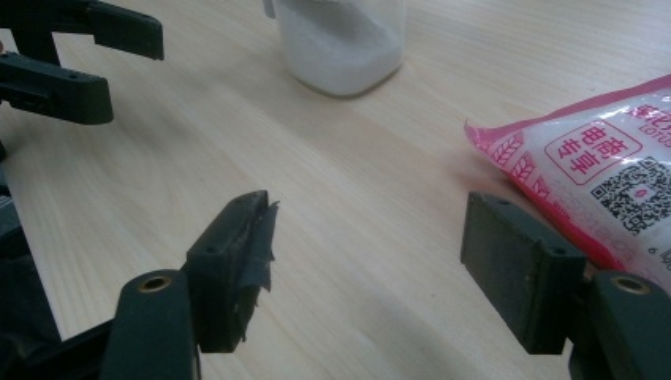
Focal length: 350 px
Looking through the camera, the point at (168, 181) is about 20.3 centimetres away.
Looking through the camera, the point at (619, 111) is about 13.9 centimetres away.
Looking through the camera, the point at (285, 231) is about 17.3 centimetres away.
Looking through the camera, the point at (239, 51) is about 29.2 centimetres away.
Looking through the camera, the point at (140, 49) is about 21.0 centimetres away.
